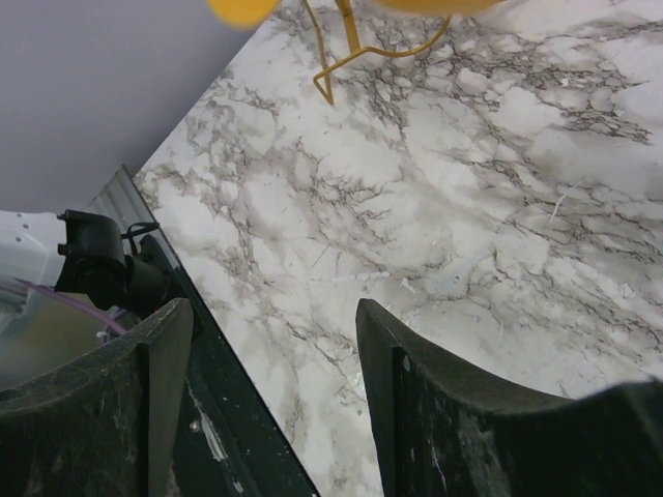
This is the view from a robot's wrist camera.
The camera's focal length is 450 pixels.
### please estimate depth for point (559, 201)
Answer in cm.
37.2 cm.

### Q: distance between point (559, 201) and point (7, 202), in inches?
29.5 in.

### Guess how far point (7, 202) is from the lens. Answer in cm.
66.1 cm.

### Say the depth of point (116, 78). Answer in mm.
655 mm.

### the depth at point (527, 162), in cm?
39.8 cm.

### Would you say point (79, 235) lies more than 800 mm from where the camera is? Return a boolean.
False

